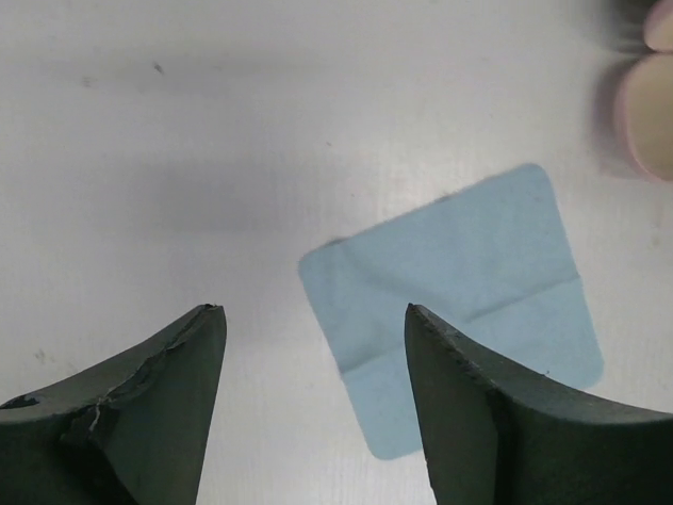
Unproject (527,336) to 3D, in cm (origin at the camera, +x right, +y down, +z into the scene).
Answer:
(10.8, 4.7, 25.9)

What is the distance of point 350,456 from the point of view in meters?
0.268

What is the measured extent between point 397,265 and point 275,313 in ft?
0.231

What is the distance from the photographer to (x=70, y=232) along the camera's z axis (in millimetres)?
234

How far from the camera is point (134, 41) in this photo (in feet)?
0.716

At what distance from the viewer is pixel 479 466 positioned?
3.17 inches

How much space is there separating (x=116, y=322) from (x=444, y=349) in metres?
0.201

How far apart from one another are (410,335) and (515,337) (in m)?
0.144

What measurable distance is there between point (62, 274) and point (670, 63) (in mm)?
329

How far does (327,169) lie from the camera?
9.28 inches

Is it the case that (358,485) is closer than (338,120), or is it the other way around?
(338,120)

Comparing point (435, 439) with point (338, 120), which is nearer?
point (435, 439)

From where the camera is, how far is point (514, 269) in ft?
0.825

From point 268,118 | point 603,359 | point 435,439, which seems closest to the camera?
point 435,439

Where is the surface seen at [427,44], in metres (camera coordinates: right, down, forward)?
(0.045, -0.101, 0.227)

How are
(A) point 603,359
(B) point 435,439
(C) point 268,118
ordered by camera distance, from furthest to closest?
(A) point 603,359 → (C) point 268,118 → (B) point 435,439

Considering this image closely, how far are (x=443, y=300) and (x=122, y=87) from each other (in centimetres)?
19.6

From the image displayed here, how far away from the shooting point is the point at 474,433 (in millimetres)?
83

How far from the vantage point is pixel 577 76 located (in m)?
0.234

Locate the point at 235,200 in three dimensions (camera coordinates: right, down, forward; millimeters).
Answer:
(-50, -26, 236)

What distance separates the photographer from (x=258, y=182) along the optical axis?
9.24 inches

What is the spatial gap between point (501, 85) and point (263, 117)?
4.68 inches

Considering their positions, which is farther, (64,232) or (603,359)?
(603,359)
